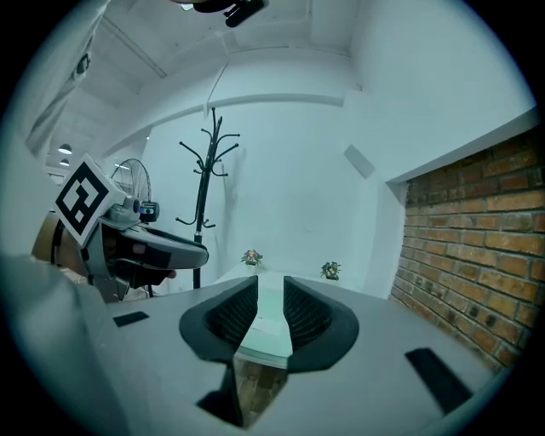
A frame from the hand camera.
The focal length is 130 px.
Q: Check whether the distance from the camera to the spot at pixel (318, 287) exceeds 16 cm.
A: no
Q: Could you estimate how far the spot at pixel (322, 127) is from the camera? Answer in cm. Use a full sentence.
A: Along the camera's viewing axis, the spot at pixel (322, 127) is 83.7 cm out.
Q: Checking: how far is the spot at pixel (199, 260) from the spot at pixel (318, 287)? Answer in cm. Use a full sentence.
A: Measured point to point, the spot at pixel (199, 260) and the spot at pixel (318, 287) are 12.7 cm apart.
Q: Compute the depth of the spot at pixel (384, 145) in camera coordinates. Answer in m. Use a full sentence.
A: Relative to the camera, the spot at pixel (384, 145) sits at a depth of 0.588 m.
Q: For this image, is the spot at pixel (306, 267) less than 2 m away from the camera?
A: yes
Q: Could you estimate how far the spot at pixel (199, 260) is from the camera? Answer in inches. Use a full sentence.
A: The spot at pixel (199, 260) lies at roughly 5.2 in from the camera.
